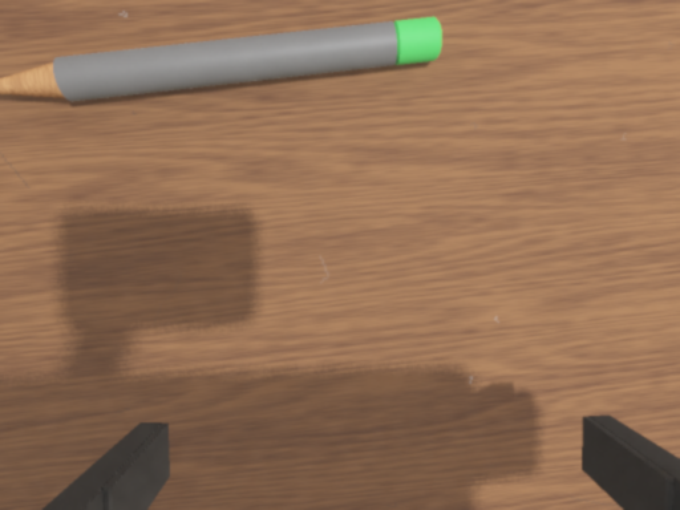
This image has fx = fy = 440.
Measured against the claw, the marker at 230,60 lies left.
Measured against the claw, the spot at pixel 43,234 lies left.
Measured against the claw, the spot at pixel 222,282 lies left.
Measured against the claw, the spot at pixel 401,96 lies right.
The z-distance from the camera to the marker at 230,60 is 12.7 cm.
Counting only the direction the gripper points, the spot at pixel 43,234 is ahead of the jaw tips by 2.9 cm.
